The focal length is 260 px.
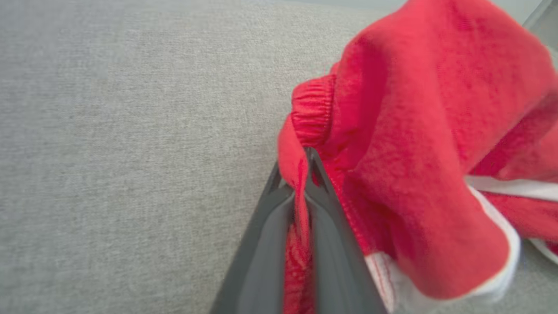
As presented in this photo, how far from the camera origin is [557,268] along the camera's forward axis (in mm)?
142

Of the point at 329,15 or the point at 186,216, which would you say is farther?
the point at 329,15

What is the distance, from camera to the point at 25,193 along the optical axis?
0.120m

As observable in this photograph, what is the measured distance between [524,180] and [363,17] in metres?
0.269

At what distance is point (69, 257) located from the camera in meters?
0.109

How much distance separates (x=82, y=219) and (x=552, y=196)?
8.56 inches

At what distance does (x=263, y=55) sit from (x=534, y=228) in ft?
0.674

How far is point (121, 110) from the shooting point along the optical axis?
0.509 feet

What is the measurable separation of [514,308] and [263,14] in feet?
1.007

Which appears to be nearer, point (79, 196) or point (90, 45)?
point (79, 196)

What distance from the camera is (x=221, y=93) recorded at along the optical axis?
176 mm

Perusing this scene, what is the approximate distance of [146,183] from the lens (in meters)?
0.132

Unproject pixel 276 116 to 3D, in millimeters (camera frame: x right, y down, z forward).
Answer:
(-2, -28, 170)

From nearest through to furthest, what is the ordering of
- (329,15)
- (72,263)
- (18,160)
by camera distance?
(72,263), (18,160), (329,15)

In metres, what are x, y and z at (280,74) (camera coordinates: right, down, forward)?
(0.001, -0.065, 0.197)

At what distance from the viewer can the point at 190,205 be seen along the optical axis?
0.129m

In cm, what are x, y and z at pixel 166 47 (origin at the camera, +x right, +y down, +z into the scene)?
(-8.9, -8.7, 19.9)

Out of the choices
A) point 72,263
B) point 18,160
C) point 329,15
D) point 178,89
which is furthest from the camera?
point 329,15

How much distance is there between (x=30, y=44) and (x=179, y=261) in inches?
7.91

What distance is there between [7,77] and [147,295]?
0.558 ft

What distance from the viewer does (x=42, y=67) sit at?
16.8 cm

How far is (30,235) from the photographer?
111mm
